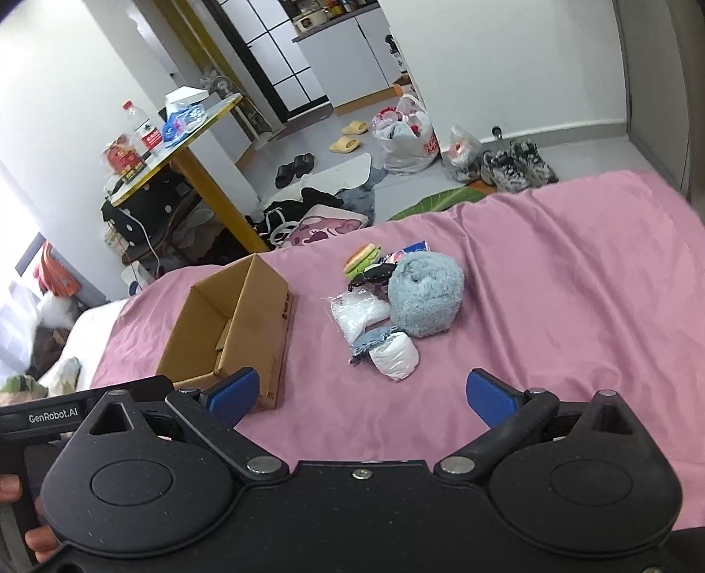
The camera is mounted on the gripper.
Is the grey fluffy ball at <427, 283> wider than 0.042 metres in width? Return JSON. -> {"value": true}
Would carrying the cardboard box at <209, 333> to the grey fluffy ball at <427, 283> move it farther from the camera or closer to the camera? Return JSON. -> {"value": "closer"}
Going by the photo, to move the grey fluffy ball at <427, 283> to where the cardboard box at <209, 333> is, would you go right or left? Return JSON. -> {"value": "left"}
